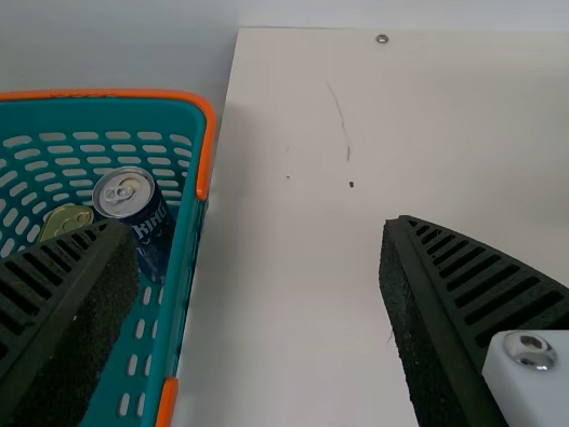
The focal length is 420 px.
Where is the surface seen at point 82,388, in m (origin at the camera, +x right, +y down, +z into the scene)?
(-0.042, 0.036, 0.089)

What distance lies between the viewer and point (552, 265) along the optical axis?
0.339 m

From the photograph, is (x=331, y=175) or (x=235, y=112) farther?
(x=235, y=112)

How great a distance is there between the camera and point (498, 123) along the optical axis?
1.352 ft

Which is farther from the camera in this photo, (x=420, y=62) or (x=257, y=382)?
(x=420, y=62)

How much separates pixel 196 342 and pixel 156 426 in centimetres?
9.1

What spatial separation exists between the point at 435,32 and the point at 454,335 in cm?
48.8

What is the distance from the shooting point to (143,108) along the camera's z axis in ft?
1.296

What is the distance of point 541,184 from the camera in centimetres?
37.6

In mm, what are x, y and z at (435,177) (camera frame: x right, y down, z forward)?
(138, -33, 383)

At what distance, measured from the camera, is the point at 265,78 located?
453 millimetres

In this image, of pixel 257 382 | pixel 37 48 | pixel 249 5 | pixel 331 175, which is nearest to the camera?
pixel 257 382

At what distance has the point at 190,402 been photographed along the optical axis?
11.77 inches

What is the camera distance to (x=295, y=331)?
0.320m

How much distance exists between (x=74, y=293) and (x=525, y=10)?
54.2cm

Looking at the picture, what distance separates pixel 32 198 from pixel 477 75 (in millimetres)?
515

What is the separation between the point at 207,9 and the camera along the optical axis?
18.81 inches

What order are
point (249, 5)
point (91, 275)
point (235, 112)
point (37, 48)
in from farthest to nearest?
1. point (37, 48)
2. point (249, 5)
3. point (235, 112)
4. point (91, 275)

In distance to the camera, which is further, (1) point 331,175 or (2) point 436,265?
(1) point 331,175

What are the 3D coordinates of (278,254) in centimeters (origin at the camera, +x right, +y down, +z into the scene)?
(-0.5, 3.4, 35.2)

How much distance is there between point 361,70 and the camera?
454 millimetres

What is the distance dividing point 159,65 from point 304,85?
222 mm

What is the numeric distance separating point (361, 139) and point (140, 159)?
0.777ft
